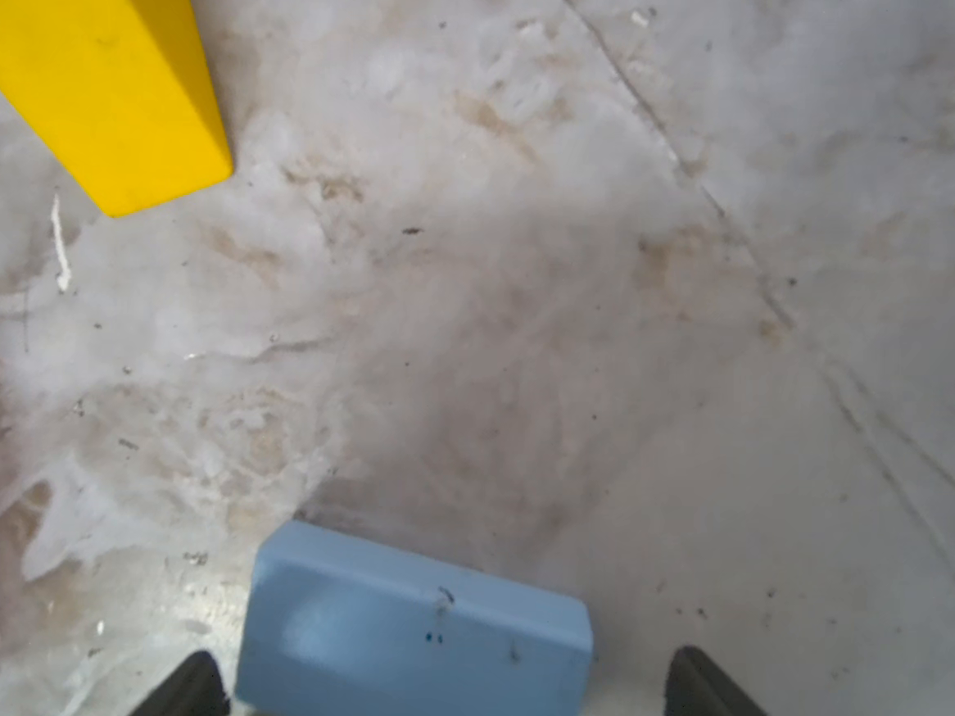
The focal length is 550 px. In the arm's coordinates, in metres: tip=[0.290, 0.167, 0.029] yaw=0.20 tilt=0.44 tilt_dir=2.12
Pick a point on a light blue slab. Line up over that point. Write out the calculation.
Light blue slab: at (412, 694)
Spot straight below the gripper: (443, 669)
Error right in the picture: about -0.006 m
Error up in the picture: about -0.005 m
Picture right, in the arm's axes = (cos(yaw), sin(yaw)) = (cos(0.20), sin(0.20)) = (0.980, 0.199)
Picture up, in the arm's axes = (-sin(yaw), cos(yaw)) = (-0.199, 0.980)
Move = error right * picture right + error up * picture up = -0.006 * (0.980, 0.199) + (-0.005) * (-0.199, 0.980) = (-0.005, -0.006) m
New position = tip + move = (0.290, 0.167) + (-0.005, -0.006) = (0.285, 0.161) m
Length of the move = sqrt((-0.005)^2 + (-0.006)^2) = 0.008 m
Lined up before moving (within 0.02 m)? 0.008 < 0.02, so yes
